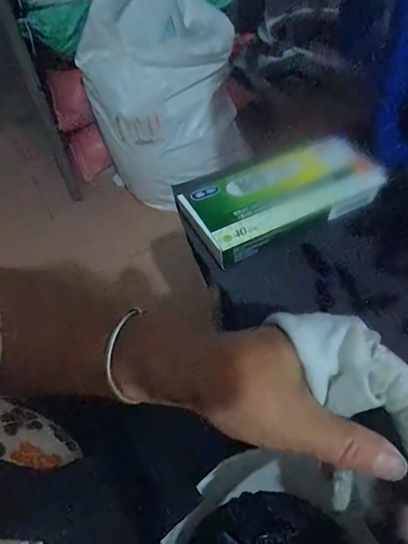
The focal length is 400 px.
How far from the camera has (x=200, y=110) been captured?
3.221ft

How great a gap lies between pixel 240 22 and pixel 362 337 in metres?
1.404

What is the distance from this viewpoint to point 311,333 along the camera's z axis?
0.202 meters

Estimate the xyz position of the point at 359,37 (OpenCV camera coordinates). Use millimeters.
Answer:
(581, -874, 1508)

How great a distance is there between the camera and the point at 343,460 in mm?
187

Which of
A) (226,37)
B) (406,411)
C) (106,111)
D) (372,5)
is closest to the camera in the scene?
(406,411)

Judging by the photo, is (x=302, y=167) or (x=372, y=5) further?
(x=372, y=5)

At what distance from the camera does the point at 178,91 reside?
0.953 meters

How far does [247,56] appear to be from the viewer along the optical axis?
1.449 metres

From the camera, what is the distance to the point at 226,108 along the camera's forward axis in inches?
41.06

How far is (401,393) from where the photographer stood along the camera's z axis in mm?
196

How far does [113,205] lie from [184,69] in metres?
0.421

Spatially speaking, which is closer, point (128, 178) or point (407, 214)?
point (407, 214)

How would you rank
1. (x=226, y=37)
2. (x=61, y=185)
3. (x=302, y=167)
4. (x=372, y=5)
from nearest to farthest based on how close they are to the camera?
1. (x=302, y=167)
2. (x=226, y=37)
3. (x=61, y=185)
4. (x=372, y=5)

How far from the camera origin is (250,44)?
1.396m

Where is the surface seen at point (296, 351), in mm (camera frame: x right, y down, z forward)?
(46, 40, 201)

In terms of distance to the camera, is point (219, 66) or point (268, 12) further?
point (268, 12)

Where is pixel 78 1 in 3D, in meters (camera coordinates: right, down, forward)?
(-0.302, -0.650, 0.973)

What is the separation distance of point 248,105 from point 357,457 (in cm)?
163.9

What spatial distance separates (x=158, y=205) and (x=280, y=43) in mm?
809

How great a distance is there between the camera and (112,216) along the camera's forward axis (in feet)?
3.793

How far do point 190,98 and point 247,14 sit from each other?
0.565 m
